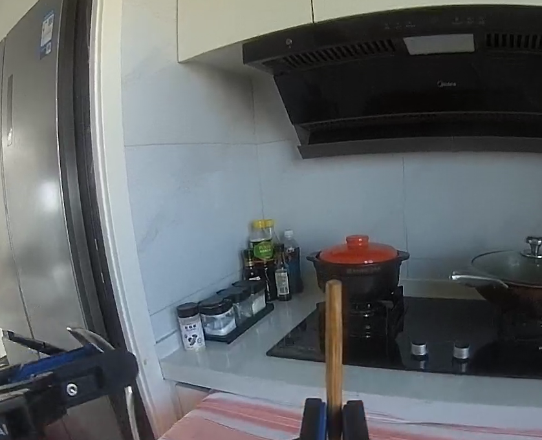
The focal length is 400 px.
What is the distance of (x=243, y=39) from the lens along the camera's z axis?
35.10 inches

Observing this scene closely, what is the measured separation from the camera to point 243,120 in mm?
1268

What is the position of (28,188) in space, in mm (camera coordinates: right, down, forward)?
(-696, -124, 988)

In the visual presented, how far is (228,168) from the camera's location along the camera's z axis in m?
1.19

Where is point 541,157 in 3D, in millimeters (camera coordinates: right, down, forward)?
(733, -215, 917)

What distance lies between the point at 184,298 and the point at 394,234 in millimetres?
638

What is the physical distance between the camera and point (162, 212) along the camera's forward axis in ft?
3.10

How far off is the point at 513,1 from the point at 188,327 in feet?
3.31

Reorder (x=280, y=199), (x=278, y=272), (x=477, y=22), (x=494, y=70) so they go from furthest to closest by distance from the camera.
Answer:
(x=280, y=199) > (x=278, y=272) > (x=494, y=70) > (x=477, y=22)

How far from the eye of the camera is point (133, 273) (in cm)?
84.5

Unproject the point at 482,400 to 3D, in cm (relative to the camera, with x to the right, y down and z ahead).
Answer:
(35.1, 29.2, 54.3)

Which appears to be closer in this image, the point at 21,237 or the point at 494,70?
the point at 494,70

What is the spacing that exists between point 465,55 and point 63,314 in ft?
4.01

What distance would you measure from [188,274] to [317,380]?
46.2cm

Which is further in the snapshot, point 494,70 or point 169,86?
point 169,86

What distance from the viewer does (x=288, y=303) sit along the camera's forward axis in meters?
1.18

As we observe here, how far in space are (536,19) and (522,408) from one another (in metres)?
0.74

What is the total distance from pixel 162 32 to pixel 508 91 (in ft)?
2.83

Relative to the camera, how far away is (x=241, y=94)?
1.26 metres

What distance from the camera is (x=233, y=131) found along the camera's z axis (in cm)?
122.2

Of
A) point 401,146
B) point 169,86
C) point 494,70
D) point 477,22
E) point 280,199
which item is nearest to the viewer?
point 477,22

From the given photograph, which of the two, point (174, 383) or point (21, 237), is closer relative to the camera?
point (174, 383)

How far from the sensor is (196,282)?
3.402 feet
